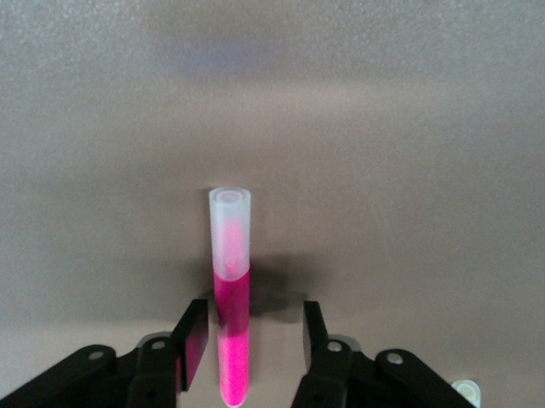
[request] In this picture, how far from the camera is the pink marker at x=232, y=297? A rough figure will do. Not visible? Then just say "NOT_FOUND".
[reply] The z-distance from the camera to the pink marker at x=232, y=297 is 145 millimetres.
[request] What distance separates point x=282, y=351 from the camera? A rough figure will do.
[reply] In camera coordinates, point x=282, y=351 has a depth of 181 millimetres.
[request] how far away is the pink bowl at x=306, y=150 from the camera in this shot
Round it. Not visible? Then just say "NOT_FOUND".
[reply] NOT_FOUND
